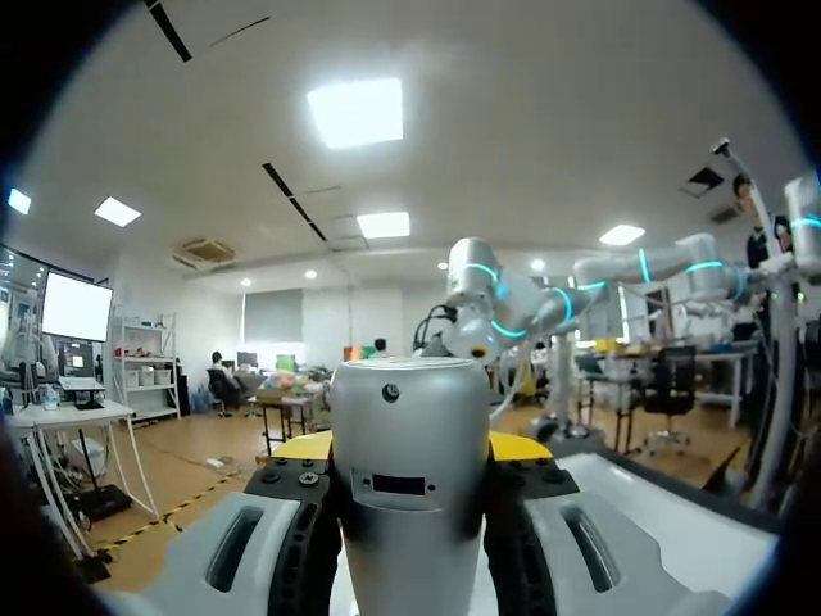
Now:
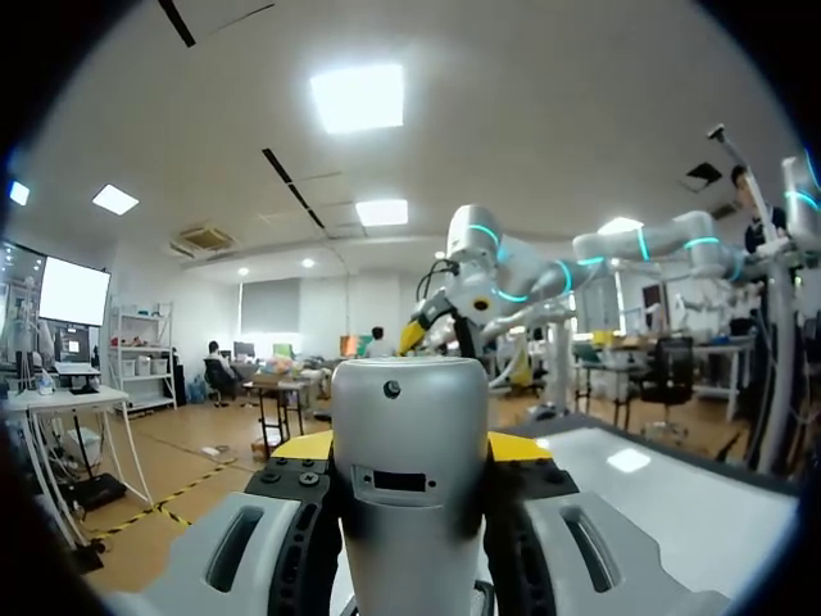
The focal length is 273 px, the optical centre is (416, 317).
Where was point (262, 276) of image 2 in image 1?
[265, 287]
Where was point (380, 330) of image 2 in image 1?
[382, 342]
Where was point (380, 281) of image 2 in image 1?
[382, 292]
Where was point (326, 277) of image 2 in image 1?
[329, 288]
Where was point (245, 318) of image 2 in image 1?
[248, 329]
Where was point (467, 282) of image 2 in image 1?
[465, 331]
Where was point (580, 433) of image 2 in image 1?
[577, 458]
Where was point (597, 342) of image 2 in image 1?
[599, 349]
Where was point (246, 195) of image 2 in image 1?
[248, 209]
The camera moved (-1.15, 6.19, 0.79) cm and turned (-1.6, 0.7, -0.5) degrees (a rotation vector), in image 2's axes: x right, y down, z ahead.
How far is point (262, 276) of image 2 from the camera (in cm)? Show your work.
Match in image 1: (265, 287)
Lens distortion: too large to triangulate
Estimated depth ≈ 469.4 cm
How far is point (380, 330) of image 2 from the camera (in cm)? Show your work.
Match in image 1: (382, 342)
Lens distortion: small
Corrected for the turn = (382, 342) rotated by (1.6, -0.7, 0.5) degrees = (379, 334)
Disparity in y = 334 - 330 = 4 px, too small to triangulate
Estimated depth ≈ 428.6 cm
